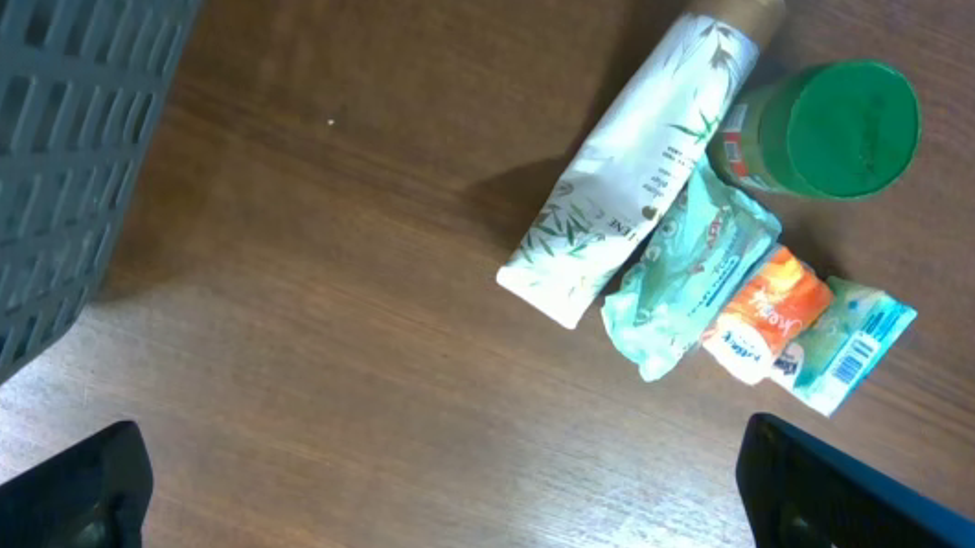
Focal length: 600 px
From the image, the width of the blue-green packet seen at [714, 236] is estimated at 5.5 cm.
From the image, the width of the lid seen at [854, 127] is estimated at 6.4 cm.
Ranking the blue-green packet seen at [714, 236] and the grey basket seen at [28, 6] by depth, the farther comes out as the blue-green packet.
